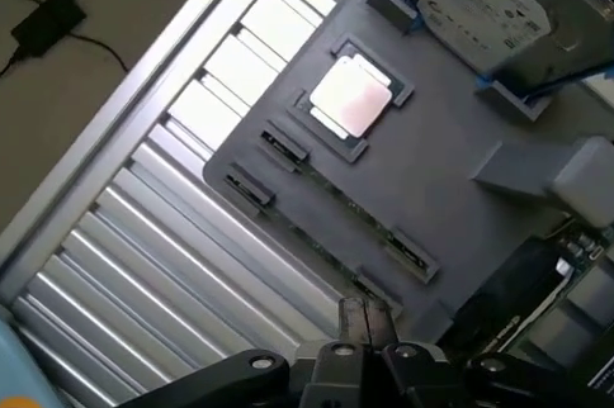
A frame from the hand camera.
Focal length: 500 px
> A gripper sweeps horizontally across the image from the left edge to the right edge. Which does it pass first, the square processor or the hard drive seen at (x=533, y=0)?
the square processor
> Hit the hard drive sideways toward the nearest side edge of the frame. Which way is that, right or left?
right
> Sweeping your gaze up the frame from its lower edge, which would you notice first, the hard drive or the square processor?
the square processor
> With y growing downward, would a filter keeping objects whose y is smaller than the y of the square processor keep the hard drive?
yes
